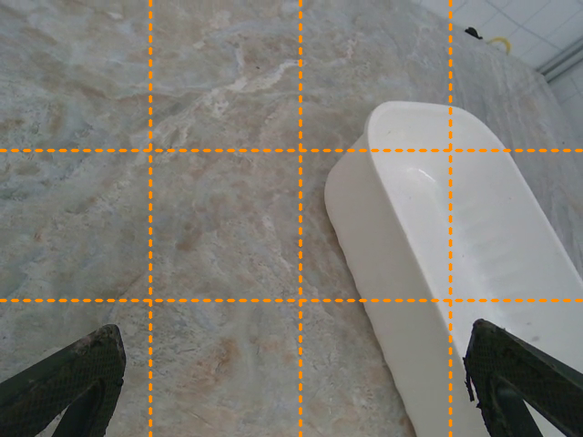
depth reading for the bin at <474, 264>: 30.2cm
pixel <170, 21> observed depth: 24.9cm
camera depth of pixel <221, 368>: 17.2cm
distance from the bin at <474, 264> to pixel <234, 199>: 21.4cm
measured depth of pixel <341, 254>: 23.9cm
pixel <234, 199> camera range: 21.5cm
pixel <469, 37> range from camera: 55.6cm
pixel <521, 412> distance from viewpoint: 8.0cm
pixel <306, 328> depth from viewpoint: 20.4cm
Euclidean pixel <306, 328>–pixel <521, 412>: 13.2cm
